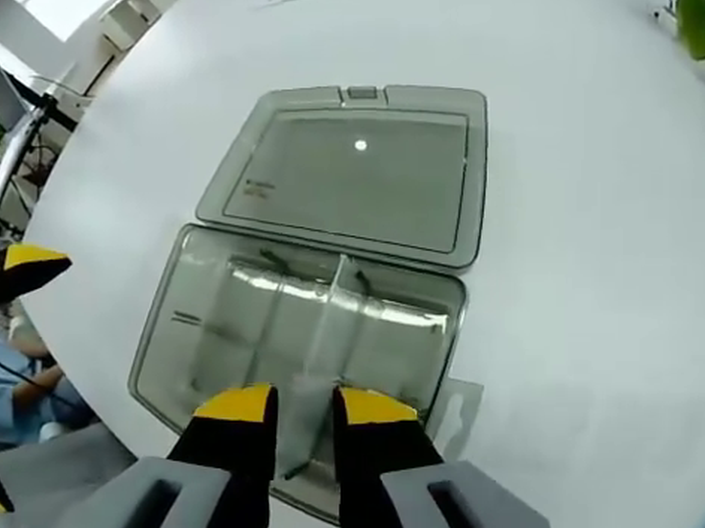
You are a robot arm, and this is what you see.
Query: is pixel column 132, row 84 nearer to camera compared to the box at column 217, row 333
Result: no
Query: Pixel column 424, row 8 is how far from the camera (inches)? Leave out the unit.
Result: 9.6
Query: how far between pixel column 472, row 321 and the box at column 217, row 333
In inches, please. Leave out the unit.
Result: 6.1
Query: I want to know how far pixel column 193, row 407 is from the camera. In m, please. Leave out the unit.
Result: 0.177
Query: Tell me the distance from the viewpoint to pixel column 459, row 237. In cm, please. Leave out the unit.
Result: 13.9
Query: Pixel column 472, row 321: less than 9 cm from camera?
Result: no
